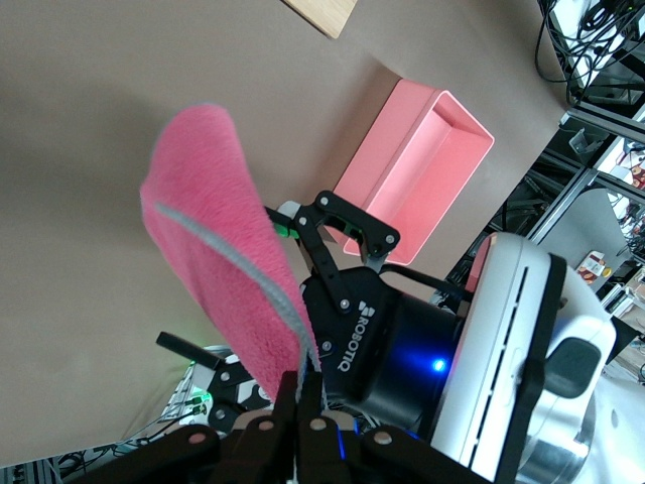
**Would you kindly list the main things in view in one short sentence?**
In view are a black robot gripper, a pink cloth, a pink rectangular container, part of a wooden object, a white and black device, and some cables.

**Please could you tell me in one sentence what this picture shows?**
The picture shows a robotic gripper holding a pink cloth over a greyish-beige surface beside an empty pink container, with cables and metal framing in the background.

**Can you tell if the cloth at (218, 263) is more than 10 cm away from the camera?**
Yes

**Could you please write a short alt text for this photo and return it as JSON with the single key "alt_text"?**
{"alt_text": "A black Robotiq gripper holding a pink cloth with a grey stripe above a plain surface, with a pink rectangular container nearby."}

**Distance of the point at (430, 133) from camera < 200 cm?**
Yes

